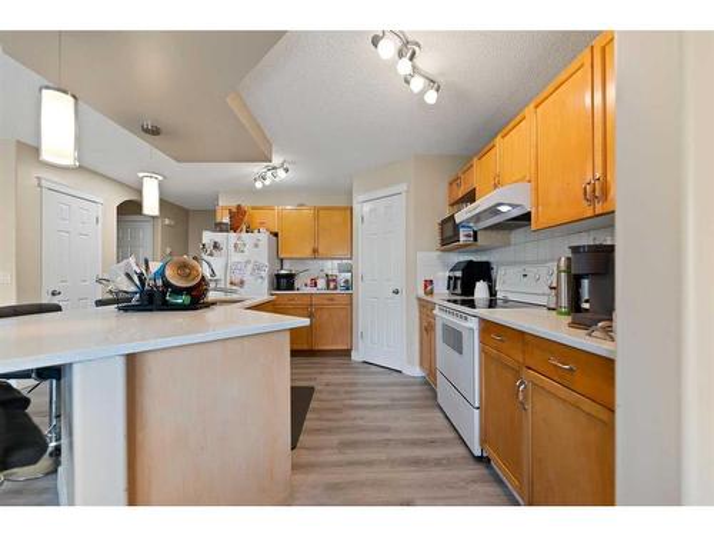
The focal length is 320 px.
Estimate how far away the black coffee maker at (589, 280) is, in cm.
122.9
